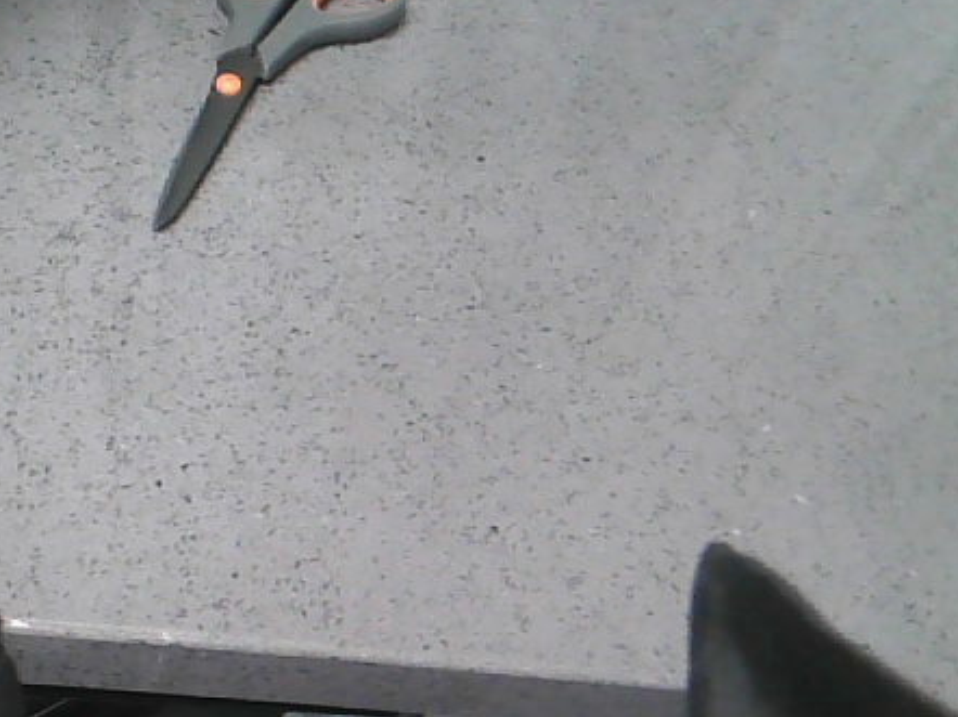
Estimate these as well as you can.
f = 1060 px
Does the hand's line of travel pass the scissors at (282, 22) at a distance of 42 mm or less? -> No.
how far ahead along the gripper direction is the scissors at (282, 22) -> 0.375 m more.
